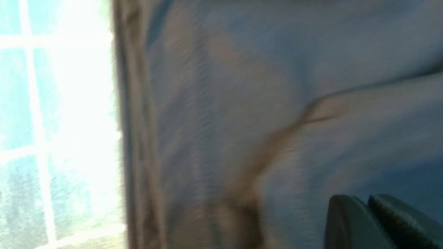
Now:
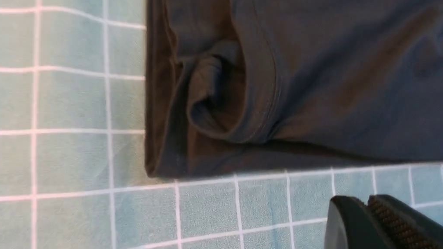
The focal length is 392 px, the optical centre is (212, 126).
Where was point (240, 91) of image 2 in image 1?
out of view
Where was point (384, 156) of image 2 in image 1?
out of view
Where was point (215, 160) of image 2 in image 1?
out of view
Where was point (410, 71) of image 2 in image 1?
out of view
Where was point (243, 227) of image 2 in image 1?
out of view
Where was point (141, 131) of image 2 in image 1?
out of view
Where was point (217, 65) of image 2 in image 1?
out of view
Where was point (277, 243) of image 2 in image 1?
out of view
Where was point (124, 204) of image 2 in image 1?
out of view
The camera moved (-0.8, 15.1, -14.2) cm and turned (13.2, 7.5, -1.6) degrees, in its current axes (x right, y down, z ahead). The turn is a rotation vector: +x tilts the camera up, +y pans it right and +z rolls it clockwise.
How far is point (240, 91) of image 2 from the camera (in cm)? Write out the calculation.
Match in image 1: out of view, so can't triangulate
Estimated depth ≈ 27.8 cm
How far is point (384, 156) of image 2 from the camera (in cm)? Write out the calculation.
Match in image 1: out of view, so can't triangulate
Estimated depth ≈ 34.2 cm
